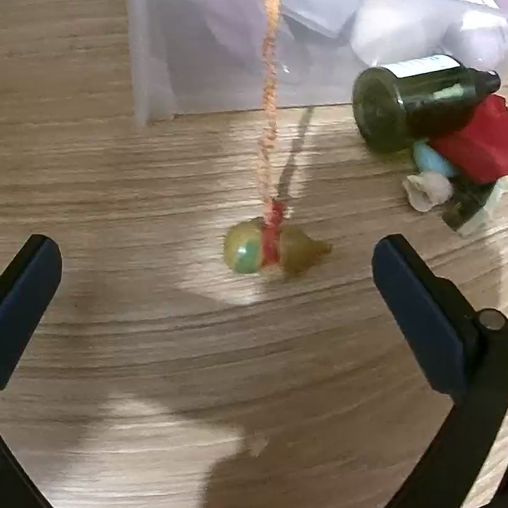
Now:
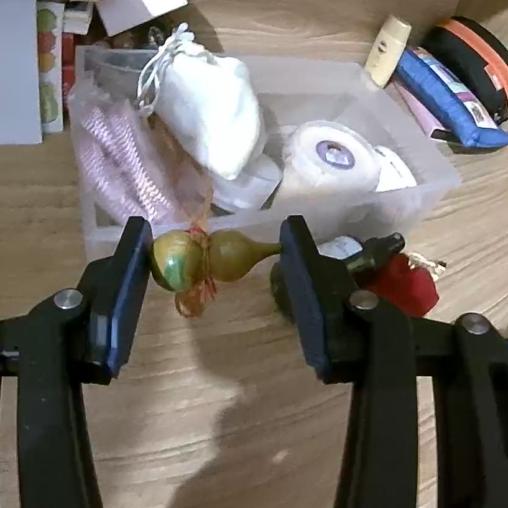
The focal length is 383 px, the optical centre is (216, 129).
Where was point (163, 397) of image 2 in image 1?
[215, 235]
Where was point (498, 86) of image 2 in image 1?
out of view
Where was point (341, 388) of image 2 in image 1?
[437, 248]
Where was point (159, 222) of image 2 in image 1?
out of view
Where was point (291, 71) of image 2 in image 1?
out of view
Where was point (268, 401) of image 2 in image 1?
[351, 253]
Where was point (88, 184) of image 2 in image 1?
out of view
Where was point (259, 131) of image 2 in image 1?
out of view
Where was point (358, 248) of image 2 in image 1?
[454, 64]
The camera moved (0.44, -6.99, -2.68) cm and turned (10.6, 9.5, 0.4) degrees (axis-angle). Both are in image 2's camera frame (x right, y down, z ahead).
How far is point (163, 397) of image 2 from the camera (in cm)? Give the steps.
In image 1: (215, 235)
Lens distortion: too large to triangulate
Depth by eye ≈ 16.1 cm
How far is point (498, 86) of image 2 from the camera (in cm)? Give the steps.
In image 1: out of view, so can't triangulate
Depth by eye ≈ 37.3 cm
